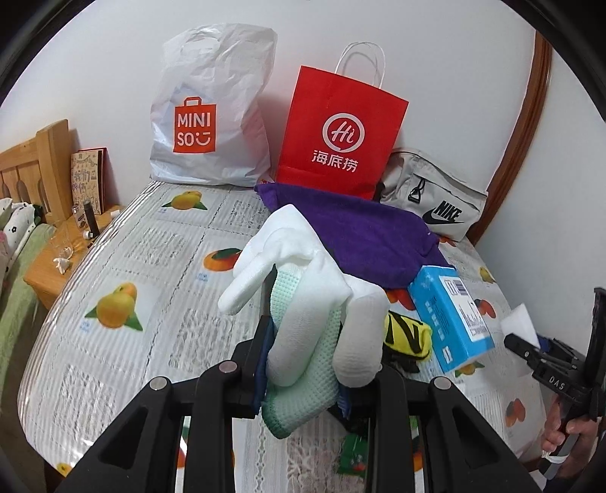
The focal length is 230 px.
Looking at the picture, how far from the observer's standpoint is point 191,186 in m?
0.42

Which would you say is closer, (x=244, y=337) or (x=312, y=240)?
(x=312, y=240)

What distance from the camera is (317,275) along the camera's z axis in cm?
10.8

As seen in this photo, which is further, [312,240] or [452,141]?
[452,141]

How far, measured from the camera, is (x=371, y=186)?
48.8cm

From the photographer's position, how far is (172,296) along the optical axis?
0.24 meters

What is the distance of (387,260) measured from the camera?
38.9 cm

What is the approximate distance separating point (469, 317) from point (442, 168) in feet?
1.26

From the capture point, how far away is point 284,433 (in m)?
0.08

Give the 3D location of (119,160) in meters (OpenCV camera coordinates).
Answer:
(-0.546, -0.313, 0.498)

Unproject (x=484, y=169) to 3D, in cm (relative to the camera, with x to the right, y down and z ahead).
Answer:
(63.1, -31.8, 55.2)

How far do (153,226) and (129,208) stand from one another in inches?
3.50

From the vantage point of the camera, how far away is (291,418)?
7.8 cm

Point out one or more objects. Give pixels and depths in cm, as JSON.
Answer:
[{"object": "blue box", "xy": [450, 314], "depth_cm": 25.6}, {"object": "table", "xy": [125, 242], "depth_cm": 27.6}, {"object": "white glove", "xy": [303, 273], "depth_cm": 11.2}, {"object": "red paper bag", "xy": [341, 128], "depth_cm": 40.0}, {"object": "yellow pouch", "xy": [407, 335], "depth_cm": 26.0}, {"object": "purple towel", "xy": [367, 235], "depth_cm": 43.0}]

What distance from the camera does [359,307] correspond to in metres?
0.09

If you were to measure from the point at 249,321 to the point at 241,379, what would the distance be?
0.597 ft

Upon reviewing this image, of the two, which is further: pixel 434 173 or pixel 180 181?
pixel 434 173

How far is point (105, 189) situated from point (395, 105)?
86.2 centimetres
